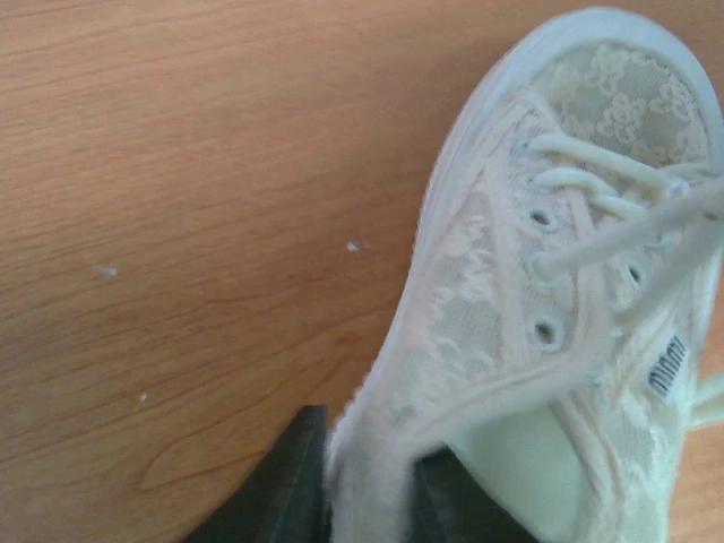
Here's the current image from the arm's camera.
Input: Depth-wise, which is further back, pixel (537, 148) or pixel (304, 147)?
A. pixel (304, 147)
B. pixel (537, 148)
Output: A
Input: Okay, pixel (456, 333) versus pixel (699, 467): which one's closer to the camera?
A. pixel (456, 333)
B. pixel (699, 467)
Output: A
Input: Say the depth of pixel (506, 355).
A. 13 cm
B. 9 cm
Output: B
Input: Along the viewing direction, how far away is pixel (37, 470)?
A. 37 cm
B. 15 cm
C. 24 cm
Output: B
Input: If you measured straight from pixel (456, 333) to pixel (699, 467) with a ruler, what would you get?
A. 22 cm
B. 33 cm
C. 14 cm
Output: C
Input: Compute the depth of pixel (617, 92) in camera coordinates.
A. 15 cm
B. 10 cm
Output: A
